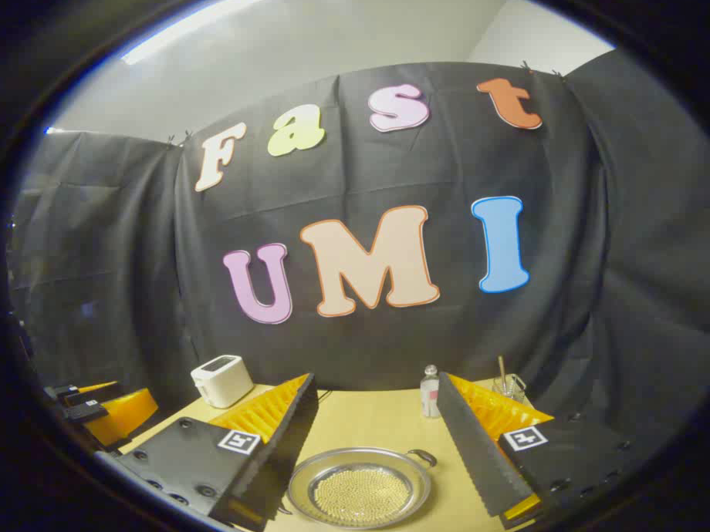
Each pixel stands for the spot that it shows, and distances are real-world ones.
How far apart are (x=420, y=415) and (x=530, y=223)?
2.327ft

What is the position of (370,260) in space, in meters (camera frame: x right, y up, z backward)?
(0.043, 0.019, -0.704)

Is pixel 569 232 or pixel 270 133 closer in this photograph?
pixel 569 232

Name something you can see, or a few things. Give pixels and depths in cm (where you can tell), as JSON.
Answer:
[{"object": "pot", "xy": [360, 488]}, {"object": "handle", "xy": [423, 456], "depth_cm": 35.2}]

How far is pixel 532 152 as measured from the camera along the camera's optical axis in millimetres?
541

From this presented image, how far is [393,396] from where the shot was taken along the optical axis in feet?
2.285

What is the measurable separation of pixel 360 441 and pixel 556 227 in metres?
0.887

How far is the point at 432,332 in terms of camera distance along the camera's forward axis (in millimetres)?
688

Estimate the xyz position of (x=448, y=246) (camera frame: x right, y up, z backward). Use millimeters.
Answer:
(259, 64, -650)

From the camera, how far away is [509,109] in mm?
525

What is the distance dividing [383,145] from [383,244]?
34.1 centimetres

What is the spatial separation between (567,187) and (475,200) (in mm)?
342

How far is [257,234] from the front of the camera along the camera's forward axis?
78.2 centimetres

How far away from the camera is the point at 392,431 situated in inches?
20.13

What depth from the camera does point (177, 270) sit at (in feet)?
2.976

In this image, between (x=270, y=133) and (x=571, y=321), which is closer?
(x=571, y=321)

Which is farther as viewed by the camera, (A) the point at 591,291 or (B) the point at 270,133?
(B) the point at 270,133

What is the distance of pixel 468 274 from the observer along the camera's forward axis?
0.646 metres
